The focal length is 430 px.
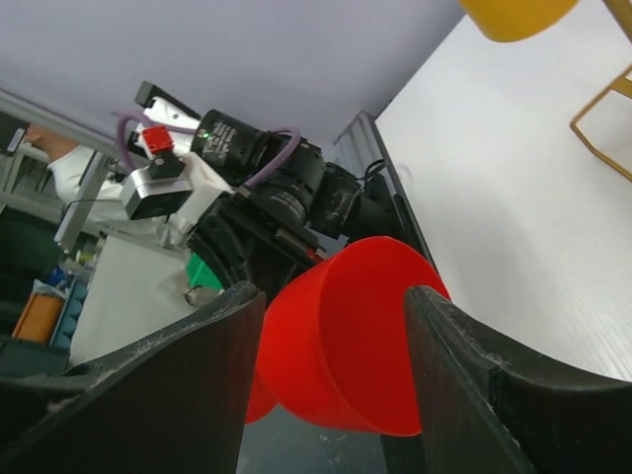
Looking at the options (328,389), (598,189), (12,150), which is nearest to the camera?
(328,389)

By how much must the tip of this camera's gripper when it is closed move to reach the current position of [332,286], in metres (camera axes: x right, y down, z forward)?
(0.001, 0.003, 0.026)

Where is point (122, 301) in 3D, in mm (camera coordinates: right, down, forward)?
(-1153, 387, 2613)

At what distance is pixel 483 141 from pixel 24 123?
0.827 meters

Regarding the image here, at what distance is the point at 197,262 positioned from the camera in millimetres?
1048

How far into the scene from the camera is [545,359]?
0.075m

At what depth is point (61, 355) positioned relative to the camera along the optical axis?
211.5 cm

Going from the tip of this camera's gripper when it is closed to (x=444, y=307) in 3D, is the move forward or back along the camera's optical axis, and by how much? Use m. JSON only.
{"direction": "back", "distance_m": 0.040}

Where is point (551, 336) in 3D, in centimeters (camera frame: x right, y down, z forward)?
(20.8, 8.8, 36.3)

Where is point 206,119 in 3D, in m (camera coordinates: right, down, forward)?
(-0.099, -0.107, 0.392)

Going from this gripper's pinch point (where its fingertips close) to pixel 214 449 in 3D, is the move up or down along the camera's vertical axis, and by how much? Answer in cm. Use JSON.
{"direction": "down", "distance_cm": 2.9}

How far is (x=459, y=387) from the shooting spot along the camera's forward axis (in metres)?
0.081

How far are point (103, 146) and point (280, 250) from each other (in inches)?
22.86

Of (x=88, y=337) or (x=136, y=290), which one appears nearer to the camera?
(x=88, y=337)

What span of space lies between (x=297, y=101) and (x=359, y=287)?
2.160 ft

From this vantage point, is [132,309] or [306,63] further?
[132,309]

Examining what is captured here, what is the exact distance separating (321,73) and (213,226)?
515mm

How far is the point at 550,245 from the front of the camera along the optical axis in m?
0.394

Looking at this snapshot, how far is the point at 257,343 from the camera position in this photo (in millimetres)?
140

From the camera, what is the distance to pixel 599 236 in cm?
35.6

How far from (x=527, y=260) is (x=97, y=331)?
2.489m

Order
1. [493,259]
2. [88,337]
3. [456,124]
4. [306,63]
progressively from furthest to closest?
[88,337] > [306,63] > [456,124] > [493,259]

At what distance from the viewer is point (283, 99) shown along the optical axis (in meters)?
0.775

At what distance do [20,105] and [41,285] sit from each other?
217.3 cm

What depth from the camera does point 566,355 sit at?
346 mm

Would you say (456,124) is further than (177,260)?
No

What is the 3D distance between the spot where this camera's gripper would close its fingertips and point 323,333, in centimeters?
2.7
